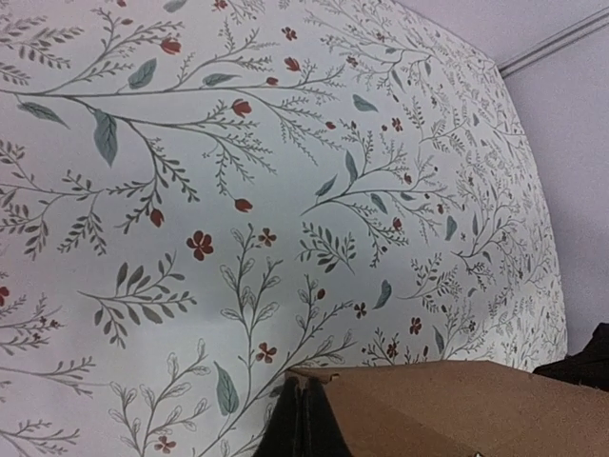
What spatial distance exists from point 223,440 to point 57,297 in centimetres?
12.9

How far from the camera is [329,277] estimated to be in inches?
9.16

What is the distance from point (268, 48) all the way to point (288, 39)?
29 millimetres

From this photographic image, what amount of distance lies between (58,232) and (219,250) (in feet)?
0.323

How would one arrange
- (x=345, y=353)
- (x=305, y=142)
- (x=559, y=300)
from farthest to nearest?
1. (x=559, y=300)
2. (x=305, y=142)
3. (x=345, y=353)

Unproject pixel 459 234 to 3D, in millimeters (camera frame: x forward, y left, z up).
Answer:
(336, -177, -12)

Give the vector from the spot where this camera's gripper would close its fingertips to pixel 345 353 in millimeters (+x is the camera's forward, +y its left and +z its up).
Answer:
(133, -33, -43)

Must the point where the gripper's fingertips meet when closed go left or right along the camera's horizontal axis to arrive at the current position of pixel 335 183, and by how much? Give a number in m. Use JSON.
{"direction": "right", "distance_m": 0.027}

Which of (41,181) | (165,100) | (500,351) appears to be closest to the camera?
(41,181)

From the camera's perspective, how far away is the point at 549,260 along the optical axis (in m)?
0.516

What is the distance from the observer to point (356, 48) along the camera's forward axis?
31.7 cm

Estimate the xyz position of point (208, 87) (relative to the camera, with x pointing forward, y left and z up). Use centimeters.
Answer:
(21.5, 6.7, 9.9)

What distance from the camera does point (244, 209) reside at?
0.689 feet

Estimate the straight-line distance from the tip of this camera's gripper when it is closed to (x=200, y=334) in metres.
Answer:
0.104

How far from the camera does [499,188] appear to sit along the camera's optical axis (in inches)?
16.89

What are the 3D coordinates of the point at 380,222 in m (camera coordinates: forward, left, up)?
(0.272, -0.067, 0.001)

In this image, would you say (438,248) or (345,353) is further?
(438,248)

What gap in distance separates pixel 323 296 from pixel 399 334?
0.283 feet

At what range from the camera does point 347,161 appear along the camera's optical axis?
268mm

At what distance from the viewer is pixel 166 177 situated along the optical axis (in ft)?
0.612

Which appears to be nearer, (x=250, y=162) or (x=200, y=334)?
(x=200, y=334)

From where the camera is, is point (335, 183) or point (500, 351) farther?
point (500, 351)

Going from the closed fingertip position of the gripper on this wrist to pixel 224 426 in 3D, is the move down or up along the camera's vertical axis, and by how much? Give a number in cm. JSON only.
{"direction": "down", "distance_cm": 7.2}

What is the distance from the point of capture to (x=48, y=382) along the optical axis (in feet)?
0.407

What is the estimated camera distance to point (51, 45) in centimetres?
15.6

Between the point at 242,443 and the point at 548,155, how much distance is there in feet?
2.645

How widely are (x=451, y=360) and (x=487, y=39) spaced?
2.051 ft
